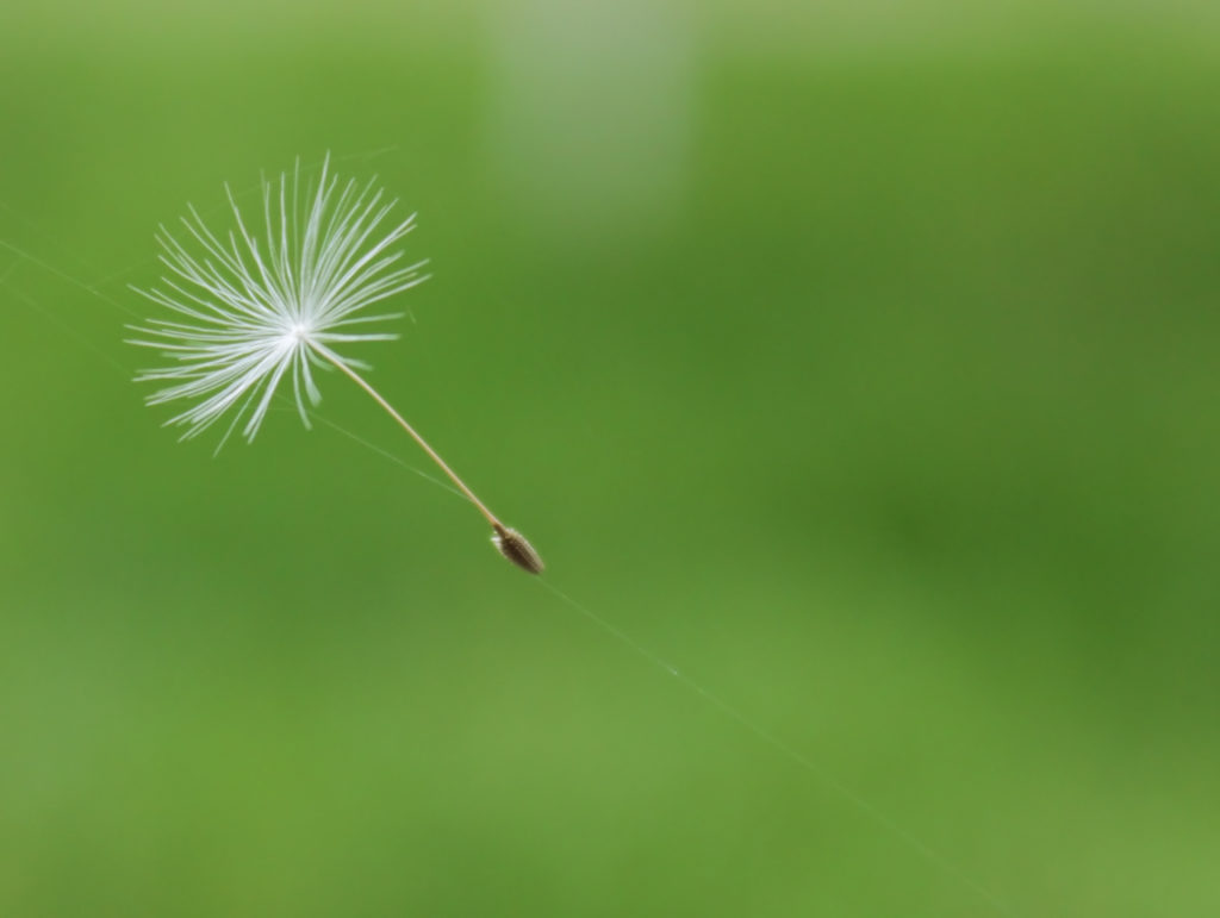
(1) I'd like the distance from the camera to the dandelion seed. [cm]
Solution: Looks like 5.3 centimeters.
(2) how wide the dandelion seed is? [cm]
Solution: Just about 1.0 centimeters.
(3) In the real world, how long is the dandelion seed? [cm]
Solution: I'd guess 1.7 centimeters.
